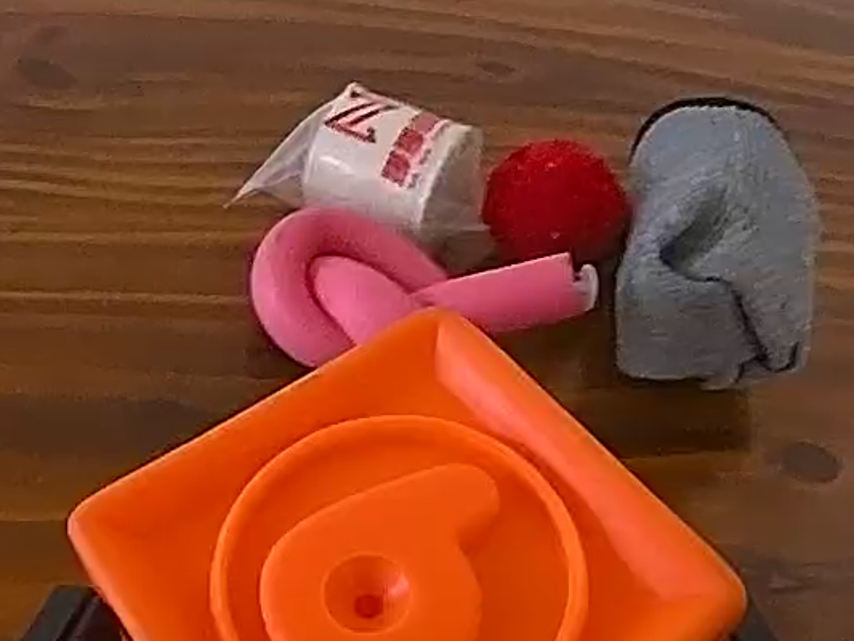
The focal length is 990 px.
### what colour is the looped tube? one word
Pink

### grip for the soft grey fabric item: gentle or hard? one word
Gentle

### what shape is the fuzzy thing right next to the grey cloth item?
It's round, like a ball.

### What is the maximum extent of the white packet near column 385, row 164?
0.05 m

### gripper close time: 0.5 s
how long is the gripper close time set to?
The gripper close time is 0.5 s.

